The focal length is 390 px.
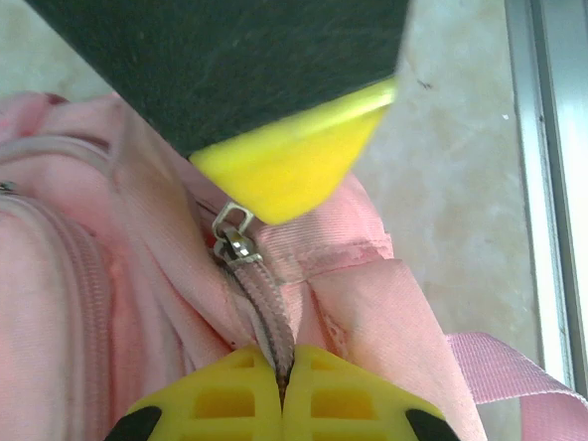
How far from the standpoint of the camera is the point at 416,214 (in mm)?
235

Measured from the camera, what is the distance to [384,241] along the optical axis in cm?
10.8

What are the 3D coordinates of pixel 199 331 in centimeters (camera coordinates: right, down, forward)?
(-2.2, 2.6, 9.1)

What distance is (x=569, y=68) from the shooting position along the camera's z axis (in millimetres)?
228

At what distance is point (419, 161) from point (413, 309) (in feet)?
0.538

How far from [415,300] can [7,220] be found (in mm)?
118

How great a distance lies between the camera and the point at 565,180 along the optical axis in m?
0.216

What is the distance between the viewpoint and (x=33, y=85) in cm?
36.1

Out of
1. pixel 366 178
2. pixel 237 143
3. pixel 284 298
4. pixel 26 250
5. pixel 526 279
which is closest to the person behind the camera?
pixel 237 143

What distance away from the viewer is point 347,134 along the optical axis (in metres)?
0.066

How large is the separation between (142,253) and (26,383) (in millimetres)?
50

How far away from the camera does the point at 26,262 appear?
0.355ft

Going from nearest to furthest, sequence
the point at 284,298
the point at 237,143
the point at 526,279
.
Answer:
the point at 237,143 < the point at 284,298 < the point at 526,279

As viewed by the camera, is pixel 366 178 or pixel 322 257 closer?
pixel 322 257

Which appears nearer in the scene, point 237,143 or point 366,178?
point 237,143

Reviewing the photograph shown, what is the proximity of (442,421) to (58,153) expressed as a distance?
0.437 ft

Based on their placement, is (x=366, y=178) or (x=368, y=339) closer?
(x=368, y=339)

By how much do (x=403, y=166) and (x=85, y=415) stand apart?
207 millimetres

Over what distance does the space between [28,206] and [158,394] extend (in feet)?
0.273

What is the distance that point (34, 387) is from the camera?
100 millimetres

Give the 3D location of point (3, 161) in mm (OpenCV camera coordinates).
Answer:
(-105, -21, 136)

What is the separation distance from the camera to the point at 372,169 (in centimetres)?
24.9

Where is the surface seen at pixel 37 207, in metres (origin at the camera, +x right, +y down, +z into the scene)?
(-0.079, -0.004, 0.117)
